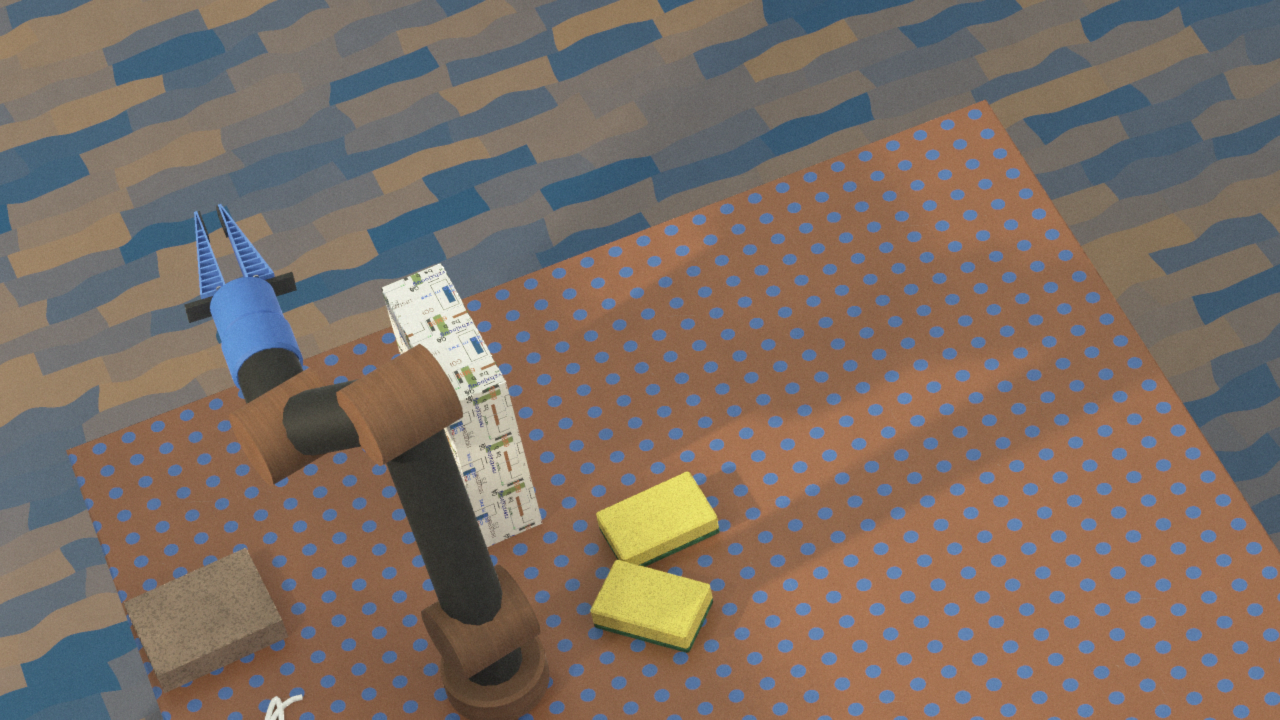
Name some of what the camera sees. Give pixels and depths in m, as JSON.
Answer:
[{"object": "sponge", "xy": [652, 606], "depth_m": 3.178}]

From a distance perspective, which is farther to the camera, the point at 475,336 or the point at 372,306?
the point at 372,306

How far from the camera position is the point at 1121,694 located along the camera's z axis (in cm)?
308.7

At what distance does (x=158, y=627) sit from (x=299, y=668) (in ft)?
0.446

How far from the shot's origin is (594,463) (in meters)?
3.325

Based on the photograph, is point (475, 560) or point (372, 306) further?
point (372, 306)

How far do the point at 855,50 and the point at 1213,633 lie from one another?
1.690m

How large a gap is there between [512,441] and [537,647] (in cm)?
18.7

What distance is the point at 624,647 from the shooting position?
3.188 metres

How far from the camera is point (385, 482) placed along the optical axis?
10.969ft

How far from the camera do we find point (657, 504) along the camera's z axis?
3.252 m

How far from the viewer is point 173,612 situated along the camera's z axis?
3243mm

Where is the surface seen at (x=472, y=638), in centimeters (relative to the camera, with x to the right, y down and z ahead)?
(-14.5, 24.2, 307.1)

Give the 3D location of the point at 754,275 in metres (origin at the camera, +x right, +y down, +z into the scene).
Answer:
(0.112, -0.082, 3.445)

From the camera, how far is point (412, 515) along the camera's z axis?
298.7cm

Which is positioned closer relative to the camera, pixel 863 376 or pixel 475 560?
pixel 475 560

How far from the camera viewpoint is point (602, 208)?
4542mm

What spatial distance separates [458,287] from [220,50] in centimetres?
57.6
